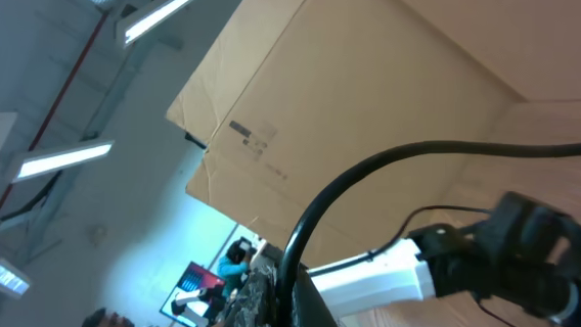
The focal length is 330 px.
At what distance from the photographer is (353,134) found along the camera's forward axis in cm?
97.9

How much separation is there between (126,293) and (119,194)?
46.80 inches

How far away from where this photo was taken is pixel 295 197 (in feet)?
3.241

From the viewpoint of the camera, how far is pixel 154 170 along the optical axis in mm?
3730

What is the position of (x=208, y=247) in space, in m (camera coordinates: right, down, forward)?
(-0.952, 0.977, 3.840)

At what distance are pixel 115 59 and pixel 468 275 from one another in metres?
3.655

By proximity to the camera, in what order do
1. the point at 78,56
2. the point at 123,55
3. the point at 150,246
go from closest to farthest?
the point at 78,56, the point at 123,55, the point at 150,246

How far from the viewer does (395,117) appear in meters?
0.979

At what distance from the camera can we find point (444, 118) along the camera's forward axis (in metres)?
0.986

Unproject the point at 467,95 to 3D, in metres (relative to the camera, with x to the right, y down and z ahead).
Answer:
(0.527, -0.202, 0.980)

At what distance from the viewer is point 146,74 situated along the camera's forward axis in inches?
141.82

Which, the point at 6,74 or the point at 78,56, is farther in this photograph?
the point at 78,56

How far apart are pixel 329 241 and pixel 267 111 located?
433 mm

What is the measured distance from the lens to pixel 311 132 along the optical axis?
0.972m

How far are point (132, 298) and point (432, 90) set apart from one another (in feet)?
13.520

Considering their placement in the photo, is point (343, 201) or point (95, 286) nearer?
point (343, 201)

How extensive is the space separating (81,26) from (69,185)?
179.3 cm

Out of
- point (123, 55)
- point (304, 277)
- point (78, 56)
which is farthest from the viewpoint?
point (123, 55)

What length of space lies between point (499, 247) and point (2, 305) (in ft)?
16.110

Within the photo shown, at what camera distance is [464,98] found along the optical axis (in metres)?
0.981

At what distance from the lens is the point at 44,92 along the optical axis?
2.878 metres

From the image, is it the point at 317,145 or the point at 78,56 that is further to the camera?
the point at 78,56

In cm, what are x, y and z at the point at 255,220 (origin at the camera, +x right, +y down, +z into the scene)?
(-10.3, 16.7, 97.9)
